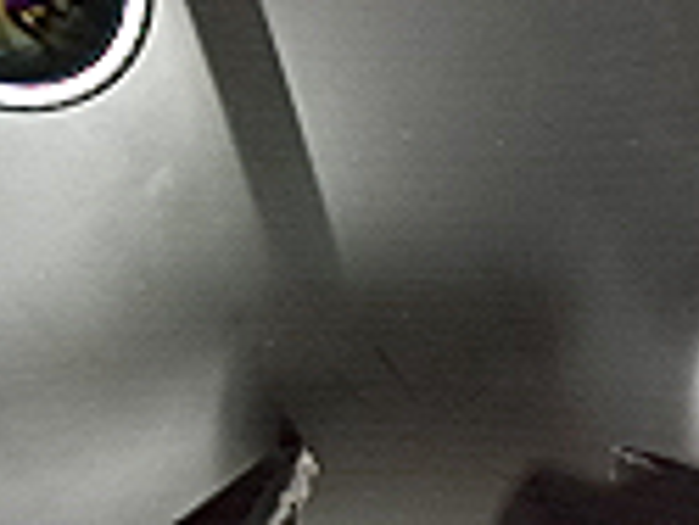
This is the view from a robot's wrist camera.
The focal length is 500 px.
Question: farther from camera: the spot at pixel <148, 30> or the spot at pixel <438, 438>?
Answer: spot at pixel <438, 438>

Question: What is the direct line distance between the spot at pixel <438, 438> and the spot at pixel <634, 321>? Report lengths in millimetres. Roughly is fine. Number only.
Answer: 69

Question: How far away from the viewer does the spot at pixel <204, 455> sit? Report lengths in millimetres. Roughly is fine. Number only.
Answer: 127

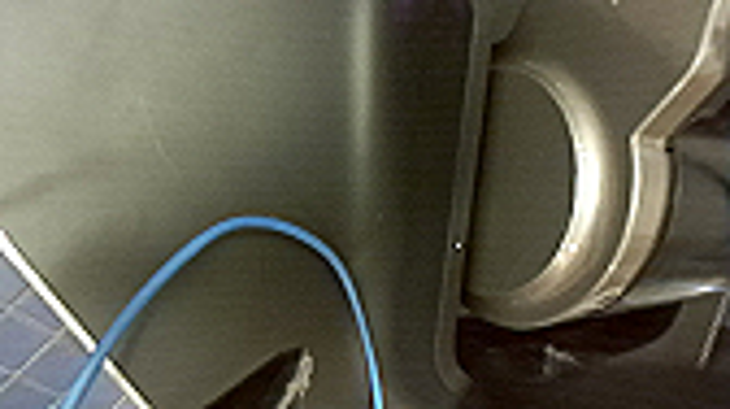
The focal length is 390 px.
Question: farther from camera: the spot at pixel <54, 228> or the spot at pixel <345, 319>?
Answer: spot at pixel <345, 319>

Question: What is the direct line distance between the spot at pixel <653, 71> and the spot at pixel <23, 97>? Report lengths in millimetres. Roughly is fine. Number only.
Answer: 206

Question: How far away from the viewer does the spot at pixel <653, 71> sit? Report lengths in millimetres. Roughly is fine. Number only.
Answer: 119

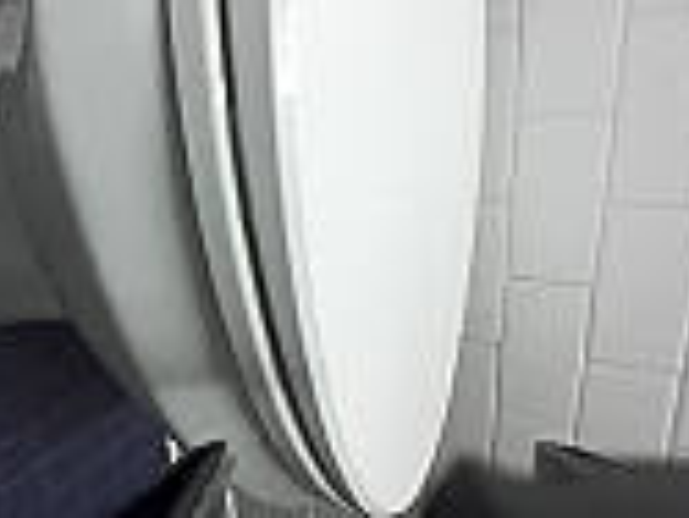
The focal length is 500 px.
Question: farther from camera: the spot at pixel <675, 245> or the spot at pixel <289, 465>?
Answer: spot at pixel <675, 245>

Question: What is the direct line distance between the spot at pixel <289, 465> and the spot at pixel <52, 162>? Report lengths in millimetres. Roughly is fine. Number only.
Answer: 188

Question: How far away from the viewer does the spot at pixel <52, 162> sit? Report lengths in millimetres. Roughly is fine. Number only.
Answer: 182

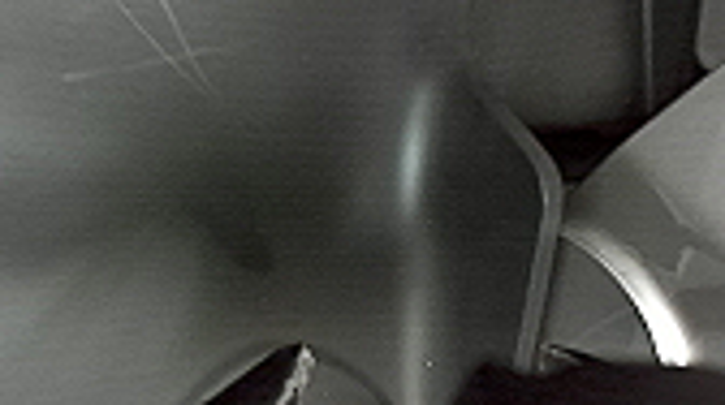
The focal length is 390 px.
Question: farther from camera: the spot at pixel <442, 165> or the spot at pixel <200, 161>?
Answer: spot at pixel <442, 165>

Question: What is the direct line distance between the spot at pixel <204, 174> and the spot at pixel <200, 161>? Report lengths in millimetres. Roughly is fine. Number only.
Answer: 4

Question: How far away from the viewer does the spot at pixel <204, 174> sit? Report lengths in millimetres. Roughly is fine. Number only.
Answer: 128

